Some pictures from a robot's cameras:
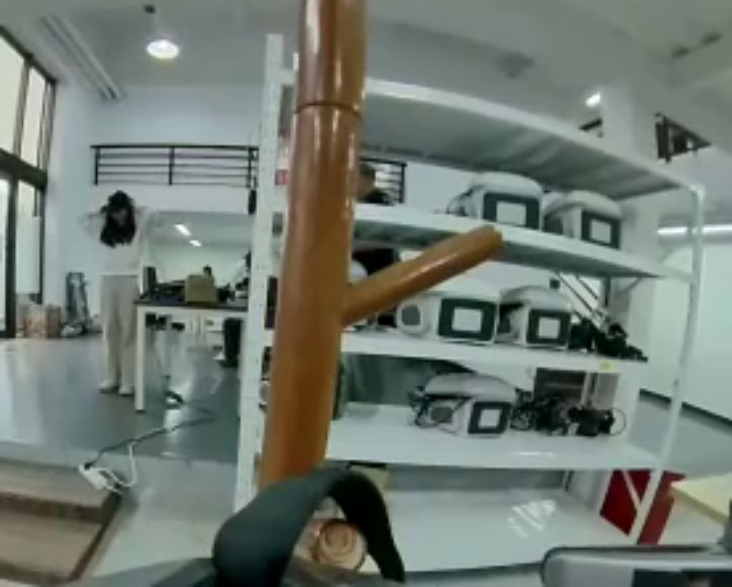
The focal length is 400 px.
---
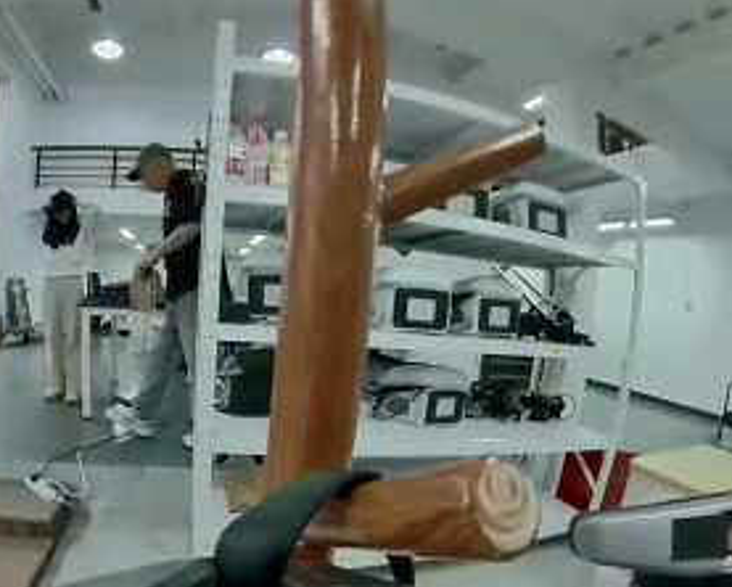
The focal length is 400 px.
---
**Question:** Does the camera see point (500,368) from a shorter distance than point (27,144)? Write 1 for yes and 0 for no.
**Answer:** 1

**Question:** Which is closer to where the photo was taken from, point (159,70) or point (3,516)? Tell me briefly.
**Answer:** Point (3,516) is nearer.

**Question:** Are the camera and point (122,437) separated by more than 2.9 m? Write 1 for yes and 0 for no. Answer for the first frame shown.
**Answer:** 0

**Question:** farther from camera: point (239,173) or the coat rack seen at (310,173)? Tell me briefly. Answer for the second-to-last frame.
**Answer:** It's point (239,173).

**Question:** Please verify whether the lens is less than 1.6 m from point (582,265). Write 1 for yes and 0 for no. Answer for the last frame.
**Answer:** 0

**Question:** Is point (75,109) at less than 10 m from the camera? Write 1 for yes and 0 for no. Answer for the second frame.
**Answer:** 1

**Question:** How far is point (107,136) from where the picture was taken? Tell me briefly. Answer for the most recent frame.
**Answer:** Around 6.09 m.

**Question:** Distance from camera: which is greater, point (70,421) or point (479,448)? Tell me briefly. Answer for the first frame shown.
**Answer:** The farther one is point (70,421).

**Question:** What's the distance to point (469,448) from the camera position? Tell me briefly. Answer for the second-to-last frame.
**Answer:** It's about 1.51 m away.

